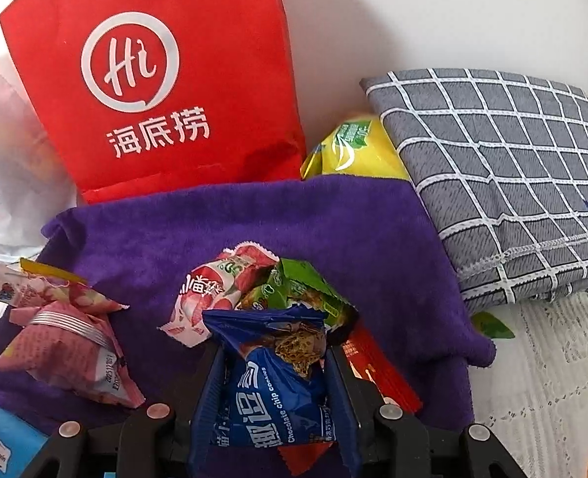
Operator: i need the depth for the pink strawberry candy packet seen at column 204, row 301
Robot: Around 15.8 cm.
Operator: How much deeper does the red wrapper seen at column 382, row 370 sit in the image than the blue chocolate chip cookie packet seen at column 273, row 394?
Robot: 3.4 cm.
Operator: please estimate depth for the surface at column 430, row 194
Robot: About 19.2 cm from the camera.
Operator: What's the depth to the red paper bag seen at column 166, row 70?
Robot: 18.1 cm or so.
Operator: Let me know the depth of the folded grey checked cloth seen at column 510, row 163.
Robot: About 21.1 cm from the camera.
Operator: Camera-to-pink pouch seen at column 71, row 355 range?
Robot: The depth is 12.1 cm.
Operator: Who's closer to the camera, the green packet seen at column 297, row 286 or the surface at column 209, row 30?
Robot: It's the green packet seen at column 297, row 286.
